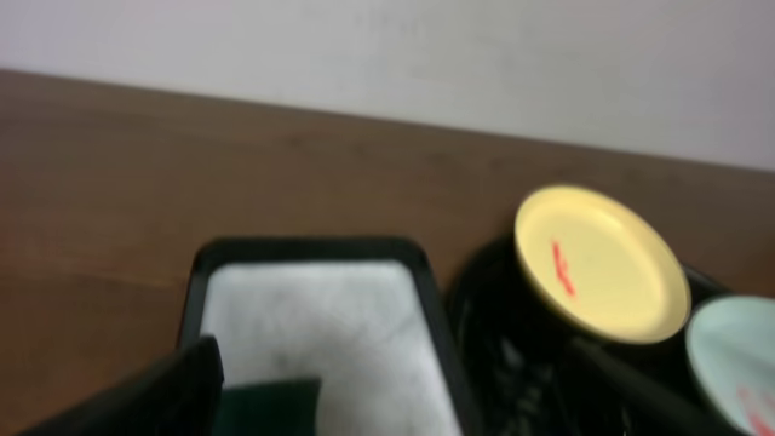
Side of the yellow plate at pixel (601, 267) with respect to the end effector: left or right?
I'm going with right.
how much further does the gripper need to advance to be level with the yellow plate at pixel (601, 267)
It's 27.6 cm.
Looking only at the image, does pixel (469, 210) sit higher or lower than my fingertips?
Pixel (469, 210) is higher in the image.
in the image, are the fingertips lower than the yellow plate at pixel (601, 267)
Yes.
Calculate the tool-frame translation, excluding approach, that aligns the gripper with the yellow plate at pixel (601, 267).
Shift 22.2 cm right and 15.5 cm down.
